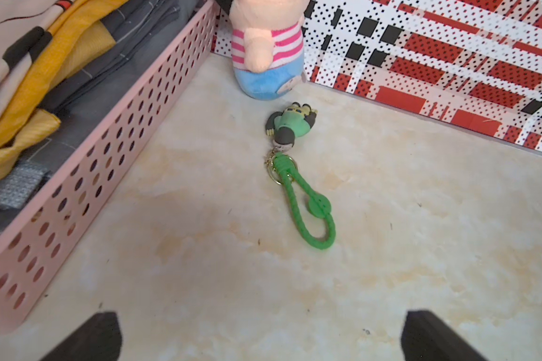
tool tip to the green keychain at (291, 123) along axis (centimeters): 23.5
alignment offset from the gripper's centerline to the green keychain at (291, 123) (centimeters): right by 3.2 / down by 3.6
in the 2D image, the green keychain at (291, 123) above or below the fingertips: above
